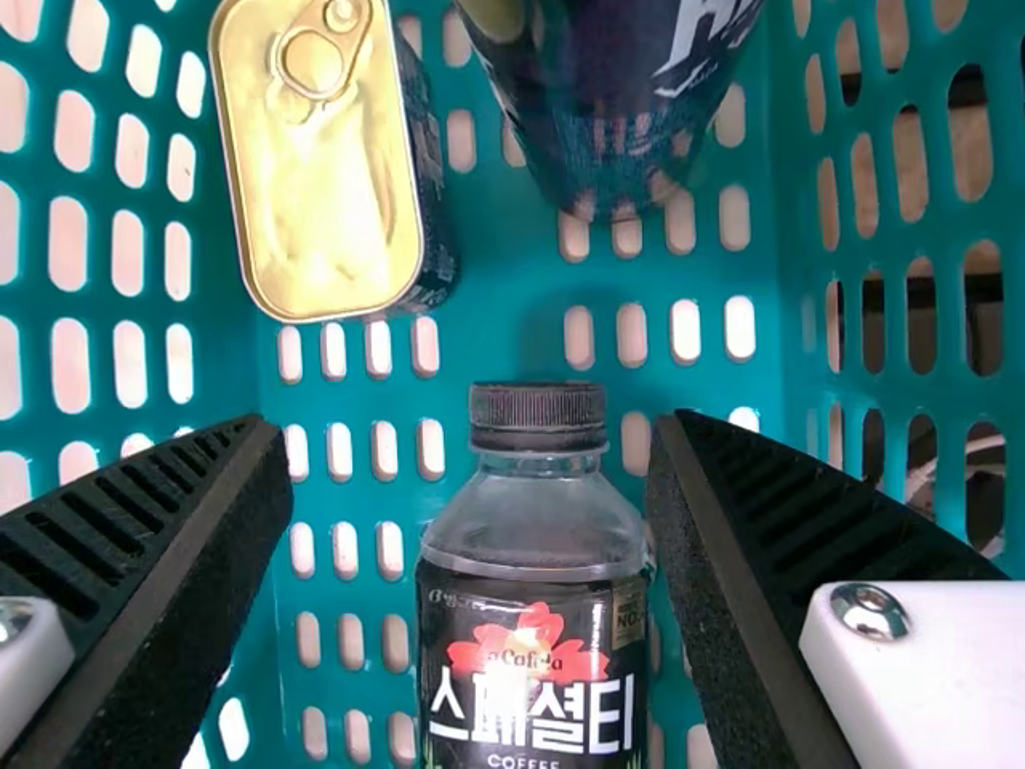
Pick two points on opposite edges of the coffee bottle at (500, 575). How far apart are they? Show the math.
Real span ≈ 6.1 cm
Edge pixels: (417, 575), (649, 575)
Span in the image = 649 − 417 = 232 px
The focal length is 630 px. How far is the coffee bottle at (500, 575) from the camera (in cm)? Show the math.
Distance from the camera = focal length × real span / span in the image = 630 × 6.1 / 232 = 16.6 cm
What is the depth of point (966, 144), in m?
0.121
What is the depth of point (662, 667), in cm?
21.7
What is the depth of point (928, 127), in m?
0.128
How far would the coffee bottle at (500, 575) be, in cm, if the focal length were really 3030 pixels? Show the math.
Distance from the camera = focal length × real span / span in the image = 3030 × 6.1 / 232 = 79.7 cm
